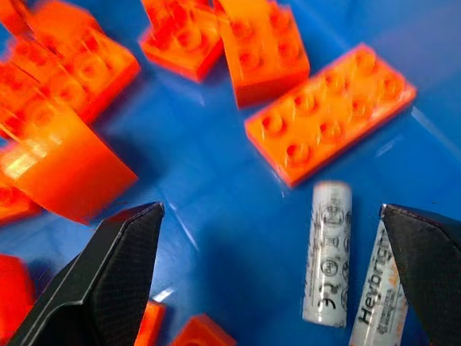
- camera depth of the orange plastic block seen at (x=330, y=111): 12.2 centimeters.
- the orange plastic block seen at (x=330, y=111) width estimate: 3.1 centimeters.
